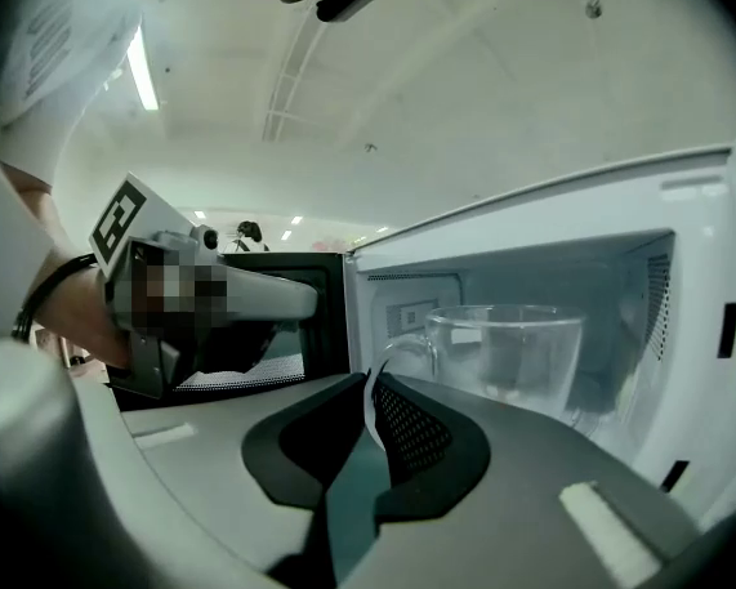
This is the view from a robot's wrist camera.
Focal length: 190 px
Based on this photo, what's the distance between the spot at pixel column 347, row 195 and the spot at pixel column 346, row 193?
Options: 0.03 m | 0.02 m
0.03 m
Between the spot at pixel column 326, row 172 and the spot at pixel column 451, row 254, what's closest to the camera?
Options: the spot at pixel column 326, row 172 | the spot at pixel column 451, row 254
the spot at pixel column 451, row 254
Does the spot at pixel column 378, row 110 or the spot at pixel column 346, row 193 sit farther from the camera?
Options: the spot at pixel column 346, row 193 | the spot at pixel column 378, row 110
the spot at pixel column 346, row 193
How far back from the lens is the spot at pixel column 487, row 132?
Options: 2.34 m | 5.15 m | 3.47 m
2.34 m
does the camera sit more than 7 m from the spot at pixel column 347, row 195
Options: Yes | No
No
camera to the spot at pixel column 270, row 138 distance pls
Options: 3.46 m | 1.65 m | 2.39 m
2.39 m
